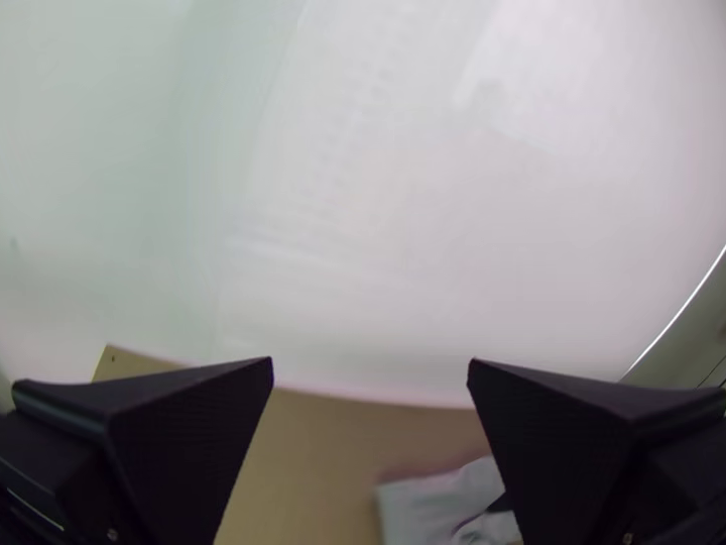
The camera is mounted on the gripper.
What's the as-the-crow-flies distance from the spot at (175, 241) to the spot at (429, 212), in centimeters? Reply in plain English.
The segment joining the spot at (175, 241) and the spot at (429, 212) has a length of 35.2 centimeters.
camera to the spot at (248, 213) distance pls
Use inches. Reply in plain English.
From the viewpoint of this photo, the spot at (248, 213) is 16.9 inches away.
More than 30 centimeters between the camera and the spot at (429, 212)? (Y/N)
Y
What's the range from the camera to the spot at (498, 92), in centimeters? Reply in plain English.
The spot at (498, 92) appears at a camera distance of 36.8 centimeters.
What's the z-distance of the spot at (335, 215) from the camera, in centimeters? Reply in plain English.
From the lens, the spot at (335, 215) is about 44.9 centimeters away.
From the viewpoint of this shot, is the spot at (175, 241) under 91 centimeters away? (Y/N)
Y
